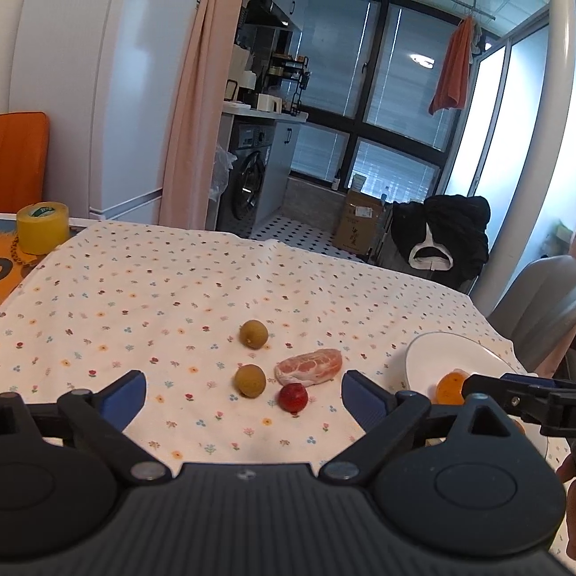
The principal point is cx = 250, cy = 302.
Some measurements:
Input: Give me the signed offset of the yellow tape roll from the camera along each of the axes x forward, y left, z up, in centimetres.
Output: (36.8, 26.6, 9.7)
